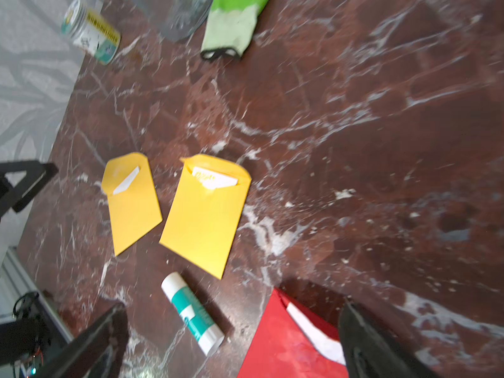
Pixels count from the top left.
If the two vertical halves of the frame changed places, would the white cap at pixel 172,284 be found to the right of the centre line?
yes
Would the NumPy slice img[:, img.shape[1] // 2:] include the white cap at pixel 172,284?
no
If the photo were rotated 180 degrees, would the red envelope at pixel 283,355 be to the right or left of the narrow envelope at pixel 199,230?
left
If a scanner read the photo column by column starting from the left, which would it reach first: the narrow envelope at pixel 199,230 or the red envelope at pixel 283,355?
the narrow envelope
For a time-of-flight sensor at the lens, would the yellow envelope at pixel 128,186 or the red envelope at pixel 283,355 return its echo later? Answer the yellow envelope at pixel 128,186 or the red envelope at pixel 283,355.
the yellow envelope
